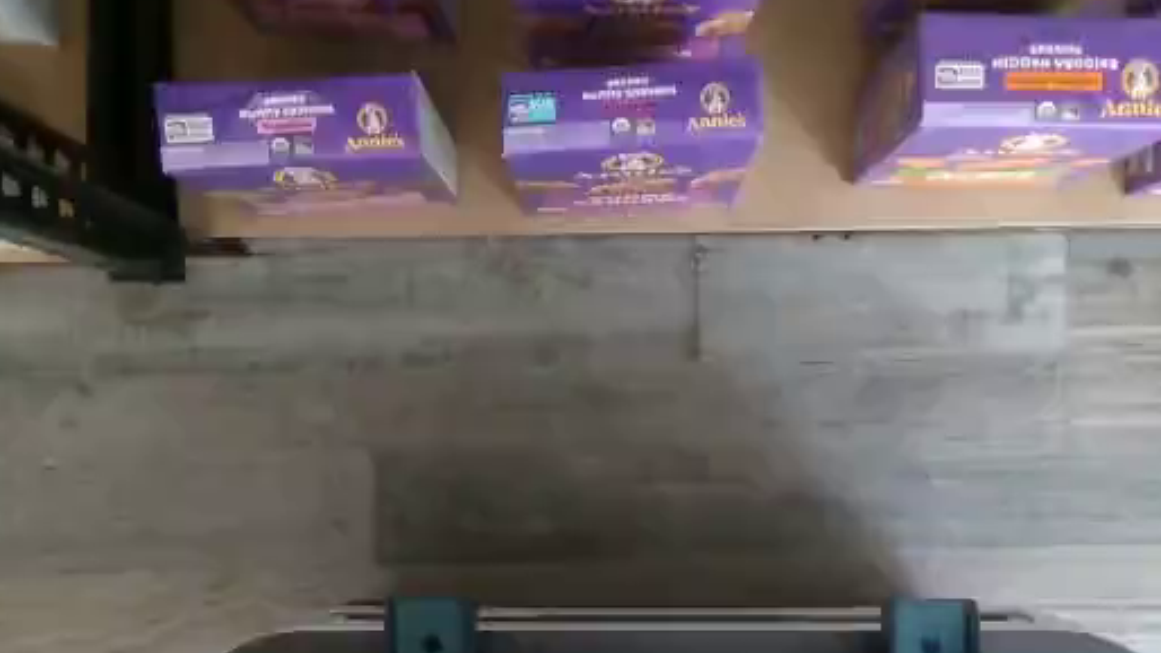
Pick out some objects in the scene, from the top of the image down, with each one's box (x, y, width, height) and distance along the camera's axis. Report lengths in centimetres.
- purple macaroni box: [504, 56, 259, 156]; 72.4 cm
- purple macaroni box: [156, 75, 300, 140]; 72.6 cm

